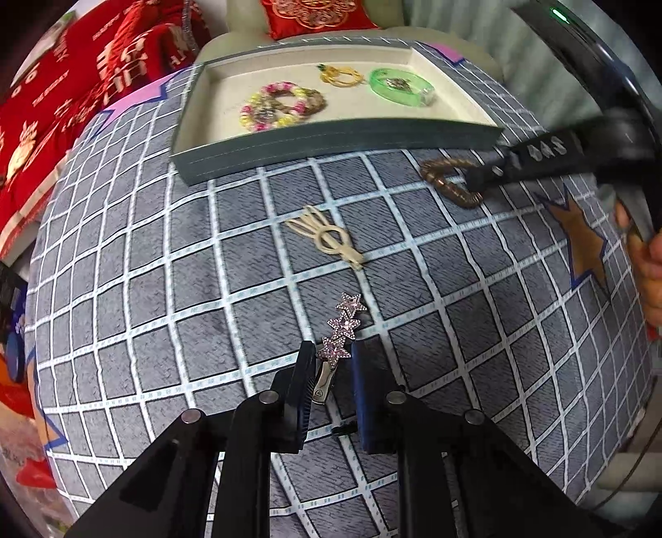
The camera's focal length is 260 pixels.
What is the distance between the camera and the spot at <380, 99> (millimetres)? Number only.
227

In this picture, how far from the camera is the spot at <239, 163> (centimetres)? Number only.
16.5

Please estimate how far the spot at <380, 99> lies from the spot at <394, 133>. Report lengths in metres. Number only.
0.102

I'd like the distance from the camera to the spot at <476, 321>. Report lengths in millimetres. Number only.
151

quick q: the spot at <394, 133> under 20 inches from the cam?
yes

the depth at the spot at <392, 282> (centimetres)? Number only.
15.6

